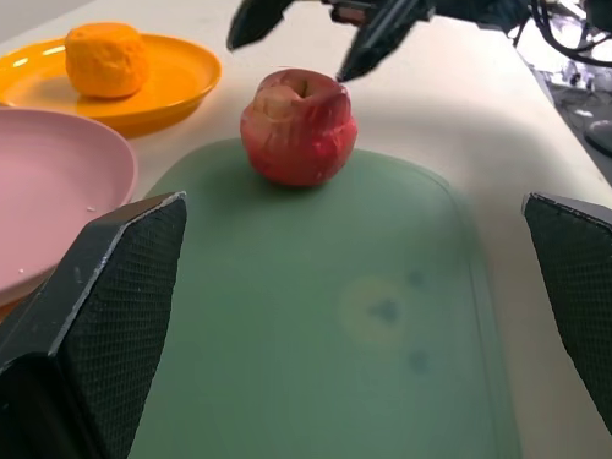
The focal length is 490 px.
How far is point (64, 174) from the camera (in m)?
0.308
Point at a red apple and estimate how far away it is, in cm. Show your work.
Position in the image: (300, 129)
Edges: (269, 179), (329, 78)
Apparent size = sqrt((329 - 269)^2 + (179 - 78)^2) = 117 px
Real size: about 7.4 cm
Distance = focal length * real size / apparent size = 490 * 7.4 / 117 = 31.0 cm
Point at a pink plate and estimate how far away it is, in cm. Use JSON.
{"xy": [14, 180], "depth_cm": 29.8}
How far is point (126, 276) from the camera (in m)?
0.072
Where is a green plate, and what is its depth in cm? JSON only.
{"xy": [332, 333], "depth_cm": 22.7}
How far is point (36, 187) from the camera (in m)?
0.295
